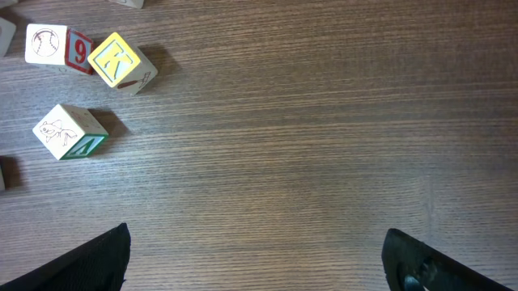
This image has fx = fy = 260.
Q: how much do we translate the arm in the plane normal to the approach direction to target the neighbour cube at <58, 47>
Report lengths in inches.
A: left by 5.7 inches; up by 2.3 inches
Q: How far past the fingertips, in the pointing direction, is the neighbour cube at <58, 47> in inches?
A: approximately 5.1 inches
